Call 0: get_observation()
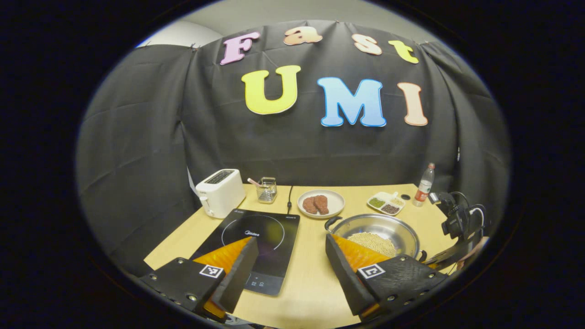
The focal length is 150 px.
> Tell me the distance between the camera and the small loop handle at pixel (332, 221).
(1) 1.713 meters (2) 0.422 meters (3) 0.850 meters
(2)
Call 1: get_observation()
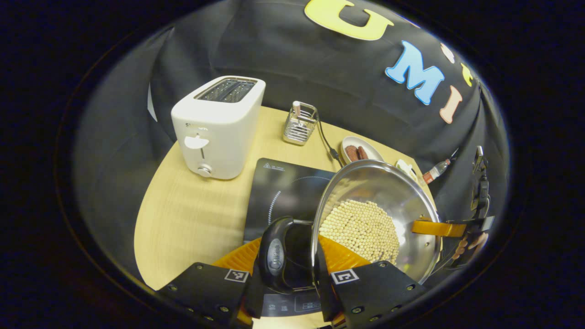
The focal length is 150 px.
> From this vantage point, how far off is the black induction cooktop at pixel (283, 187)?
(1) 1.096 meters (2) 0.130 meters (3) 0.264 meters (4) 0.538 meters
(3)
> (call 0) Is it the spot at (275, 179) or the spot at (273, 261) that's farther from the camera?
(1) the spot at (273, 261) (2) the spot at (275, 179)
(2)
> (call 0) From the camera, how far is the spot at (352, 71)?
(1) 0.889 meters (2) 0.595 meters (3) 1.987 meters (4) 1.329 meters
(2)
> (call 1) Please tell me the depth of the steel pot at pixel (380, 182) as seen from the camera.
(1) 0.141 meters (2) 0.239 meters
(2)
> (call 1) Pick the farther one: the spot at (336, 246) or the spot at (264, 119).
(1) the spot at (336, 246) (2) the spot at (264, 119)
(2)
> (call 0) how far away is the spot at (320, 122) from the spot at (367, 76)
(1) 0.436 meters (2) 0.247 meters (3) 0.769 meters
(1)
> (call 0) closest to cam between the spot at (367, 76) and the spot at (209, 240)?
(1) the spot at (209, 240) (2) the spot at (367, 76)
(1)
